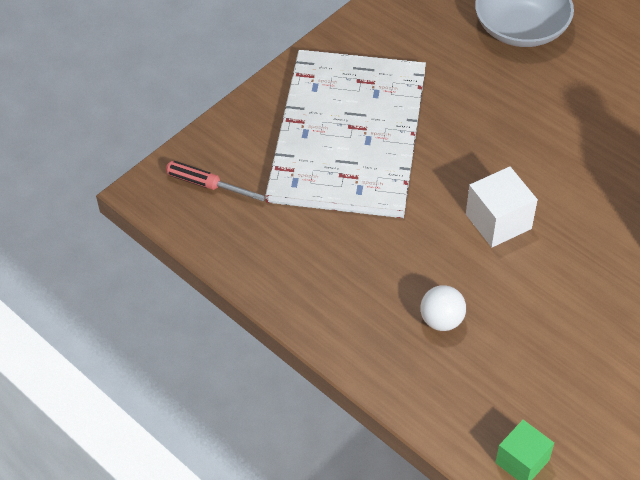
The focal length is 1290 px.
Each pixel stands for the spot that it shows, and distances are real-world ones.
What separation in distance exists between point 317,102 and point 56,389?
0.836m

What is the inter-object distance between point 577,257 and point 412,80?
25.6 cm

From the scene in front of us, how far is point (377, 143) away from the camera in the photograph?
1249 mm

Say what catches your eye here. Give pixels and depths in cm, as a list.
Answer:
- book (348, 134): 125.6 cm
- cube (501, 206): 116.0 cm

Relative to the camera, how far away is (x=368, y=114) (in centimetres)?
127.2

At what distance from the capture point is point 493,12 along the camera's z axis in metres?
1.362

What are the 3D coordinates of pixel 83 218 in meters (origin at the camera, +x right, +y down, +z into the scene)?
(-0.414, -0.038, 2.255)

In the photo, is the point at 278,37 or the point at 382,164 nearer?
the point at 382,164

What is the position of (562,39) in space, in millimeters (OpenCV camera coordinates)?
(254, -210, 1346)

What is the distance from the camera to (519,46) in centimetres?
132.1

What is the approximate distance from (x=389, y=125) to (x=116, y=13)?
55.85 inches

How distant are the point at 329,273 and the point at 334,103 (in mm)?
198

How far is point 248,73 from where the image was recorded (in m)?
2.456

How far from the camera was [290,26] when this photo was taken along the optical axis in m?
2.529

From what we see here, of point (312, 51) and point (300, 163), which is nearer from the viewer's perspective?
point (300, 163)

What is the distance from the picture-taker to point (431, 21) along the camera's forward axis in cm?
136.4

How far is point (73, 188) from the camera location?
2295 mm

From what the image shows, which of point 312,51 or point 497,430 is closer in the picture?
point 497,430
